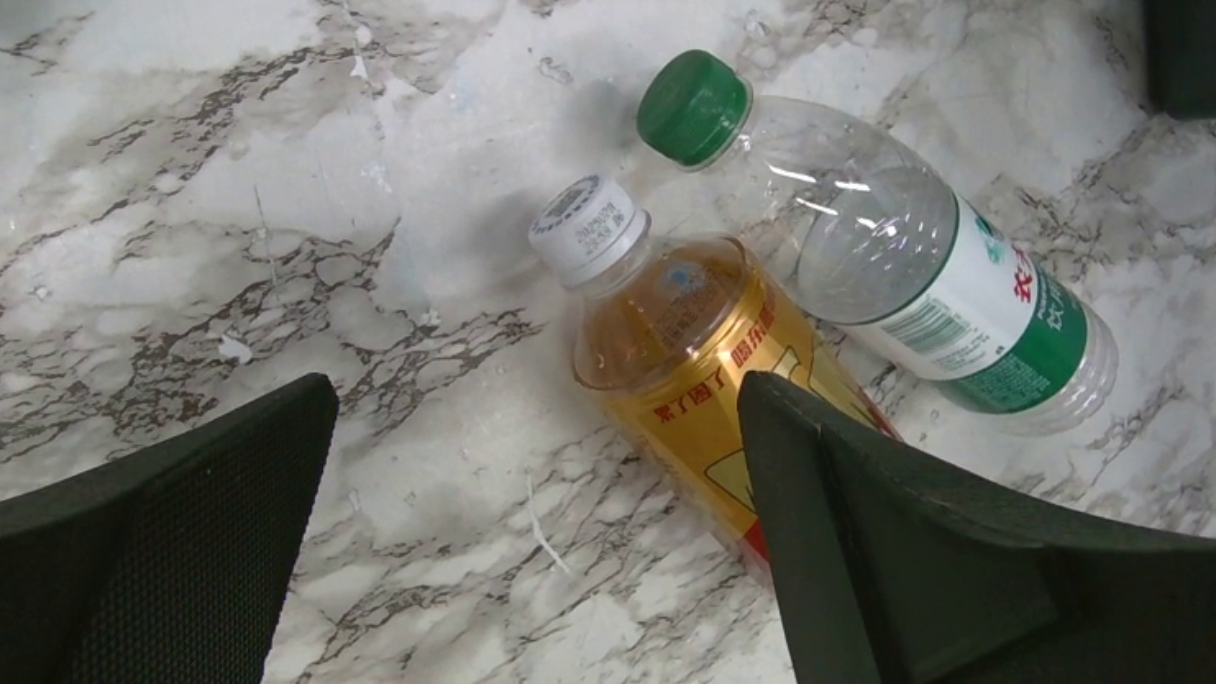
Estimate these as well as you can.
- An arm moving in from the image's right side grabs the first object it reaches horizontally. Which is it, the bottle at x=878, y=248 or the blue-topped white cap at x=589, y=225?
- the bottle
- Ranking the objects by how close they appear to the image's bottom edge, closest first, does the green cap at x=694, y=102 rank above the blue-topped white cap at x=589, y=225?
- no
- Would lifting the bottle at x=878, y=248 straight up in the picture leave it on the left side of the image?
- no
